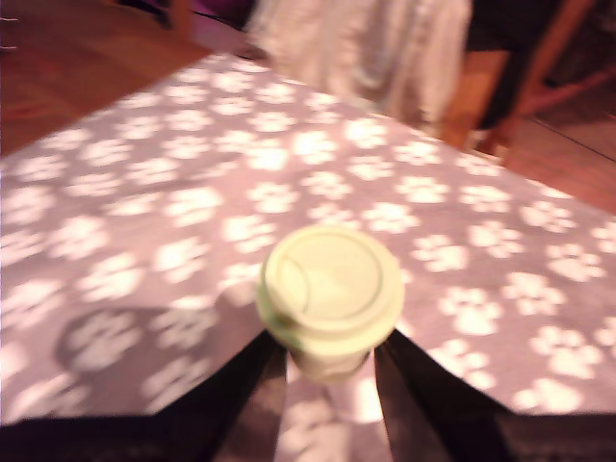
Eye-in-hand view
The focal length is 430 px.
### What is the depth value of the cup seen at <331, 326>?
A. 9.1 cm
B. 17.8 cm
A. 9.1 cm

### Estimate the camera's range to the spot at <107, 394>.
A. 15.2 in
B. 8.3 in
B. 8.3 in

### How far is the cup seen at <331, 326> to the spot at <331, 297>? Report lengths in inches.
0.3 in.

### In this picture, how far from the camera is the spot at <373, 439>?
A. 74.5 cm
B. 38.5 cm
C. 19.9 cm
C. 19.9 cm

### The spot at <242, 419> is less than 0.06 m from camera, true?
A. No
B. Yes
A. No

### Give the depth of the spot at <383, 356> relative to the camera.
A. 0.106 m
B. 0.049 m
A. 0.106 m

